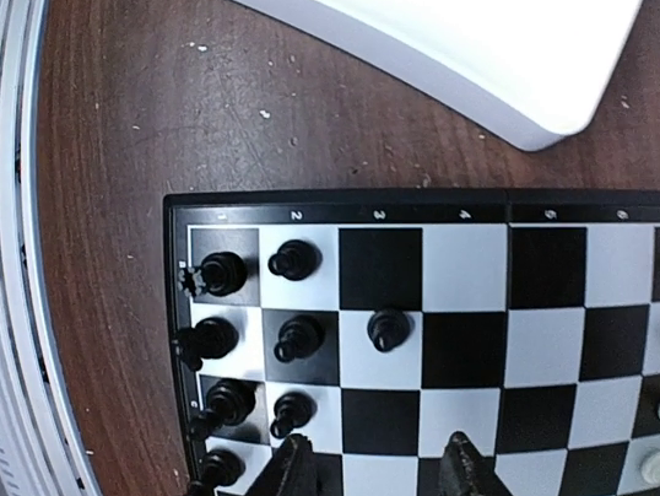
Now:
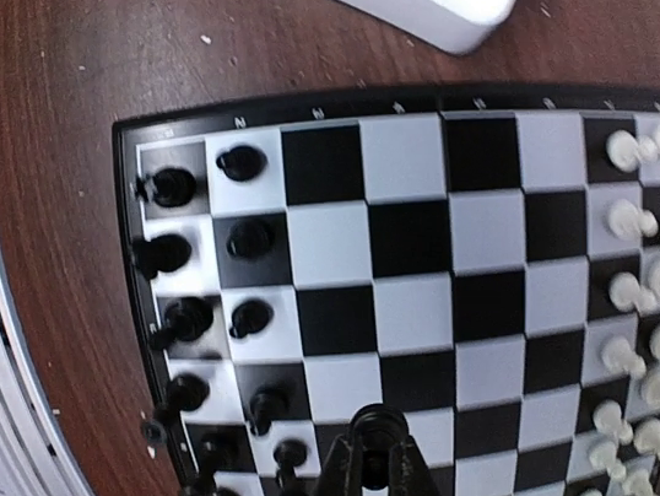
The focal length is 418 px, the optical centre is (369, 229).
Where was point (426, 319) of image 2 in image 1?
[470, 428]
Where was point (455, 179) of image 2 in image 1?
[517, 294]
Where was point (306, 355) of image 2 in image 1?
[345, 451]
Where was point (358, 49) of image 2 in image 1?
[426, 140]
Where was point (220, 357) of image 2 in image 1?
[258, 441]
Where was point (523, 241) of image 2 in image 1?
[578, 357]
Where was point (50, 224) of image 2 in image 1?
[98, 280]
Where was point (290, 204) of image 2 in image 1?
[343, 306]
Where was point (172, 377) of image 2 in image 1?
[209, 451]
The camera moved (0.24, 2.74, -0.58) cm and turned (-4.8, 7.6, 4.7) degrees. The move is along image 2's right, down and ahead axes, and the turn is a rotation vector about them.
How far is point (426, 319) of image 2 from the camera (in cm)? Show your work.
Same point in image 1: (470, 428)
Lens distortion: too large to triangulate
Depth by eye ≈ 16.8 cm
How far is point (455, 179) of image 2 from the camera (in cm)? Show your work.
Same point in image 1: (517, 294)
Lens distortion: too large to triangulate
Depth by eye ≈ 16.2 cm
